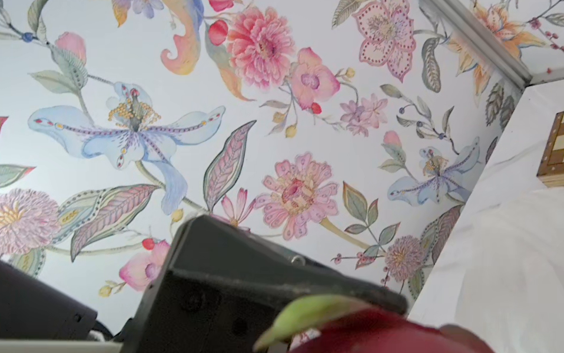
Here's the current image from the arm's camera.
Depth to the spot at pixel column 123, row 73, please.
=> Around 0.695 m
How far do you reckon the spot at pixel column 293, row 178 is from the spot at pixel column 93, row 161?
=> Around 0.310 m
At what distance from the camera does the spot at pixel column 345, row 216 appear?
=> Around 0.763 m
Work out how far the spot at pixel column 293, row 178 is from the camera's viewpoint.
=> Around 0.744 m
